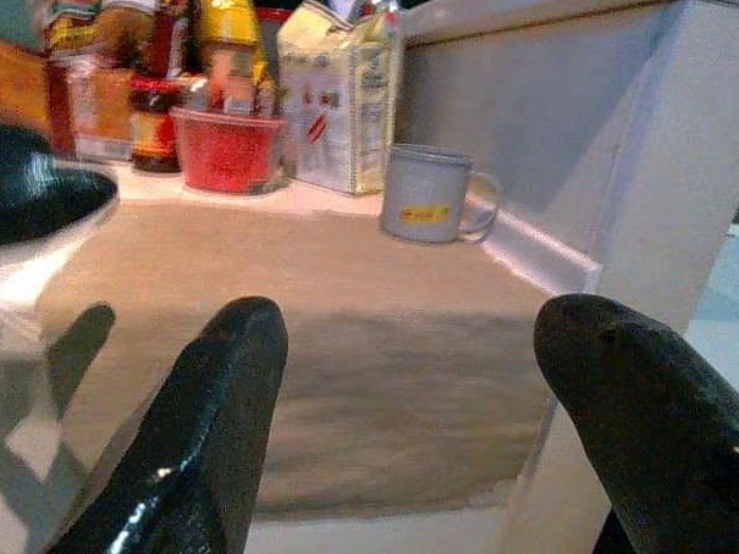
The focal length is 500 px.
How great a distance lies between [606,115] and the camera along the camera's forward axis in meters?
0.34

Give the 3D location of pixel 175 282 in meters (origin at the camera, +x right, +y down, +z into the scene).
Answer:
(-0.122, 0.003, 0.311)

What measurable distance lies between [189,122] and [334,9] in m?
0.34

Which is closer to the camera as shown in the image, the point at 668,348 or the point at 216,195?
the point at 668,348

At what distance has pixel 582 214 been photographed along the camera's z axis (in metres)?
0.37

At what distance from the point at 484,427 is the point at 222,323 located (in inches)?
13.06

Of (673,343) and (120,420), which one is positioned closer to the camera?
(673,343)

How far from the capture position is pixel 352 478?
370 millimetres

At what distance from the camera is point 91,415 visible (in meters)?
0.29

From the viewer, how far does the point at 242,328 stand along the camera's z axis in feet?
0.28

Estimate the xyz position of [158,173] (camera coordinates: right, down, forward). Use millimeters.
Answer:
(-265, -130, 618)

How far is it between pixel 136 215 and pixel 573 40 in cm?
39.3

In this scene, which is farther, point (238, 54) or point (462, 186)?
point (238, 54)

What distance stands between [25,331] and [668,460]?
307 millimetres

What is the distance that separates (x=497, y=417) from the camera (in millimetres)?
376

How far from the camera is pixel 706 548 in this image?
61mm

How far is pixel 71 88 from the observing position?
0.61 metres

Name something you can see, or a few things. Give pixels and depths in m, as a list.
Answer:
- mug (428, 192): 0.444 m
